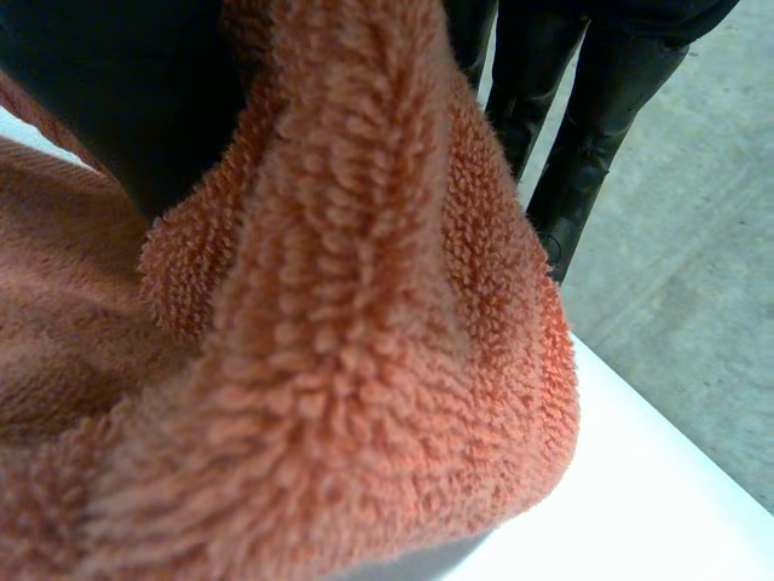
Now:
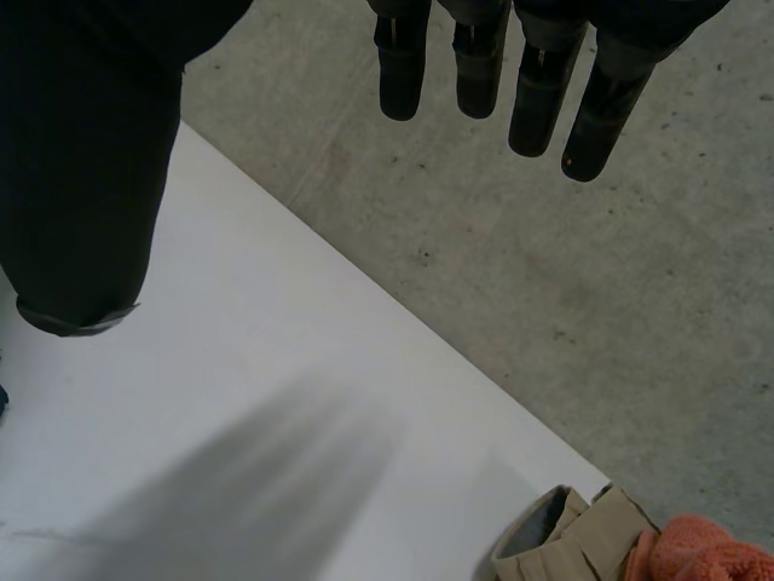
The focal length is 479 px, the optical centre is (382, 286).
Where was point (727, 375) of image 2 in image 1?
out of view
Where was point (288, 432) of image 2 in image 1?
out of view
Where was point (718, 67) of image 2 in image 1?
out of view
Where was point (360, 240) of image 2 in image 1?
[703, 408]
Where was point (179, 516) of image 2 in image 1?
out of view
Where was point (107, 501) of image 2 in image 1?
out of view
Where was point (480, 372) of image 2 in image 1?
out of view
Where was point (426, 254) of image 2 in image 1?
out of view
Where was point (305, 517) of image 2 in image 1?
out of view
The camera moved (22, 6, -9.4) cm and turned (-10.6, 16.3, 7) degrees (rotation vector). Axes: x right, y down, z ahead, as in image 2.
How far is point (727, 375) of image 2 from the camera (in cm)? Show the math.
In image 1: out of view, so can't triangulate
Depth: about 55.7 cm
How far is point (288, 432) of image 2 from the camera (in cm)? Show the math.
In image 1: out of view, so can't triangulate
Depth: about 32.3 cm
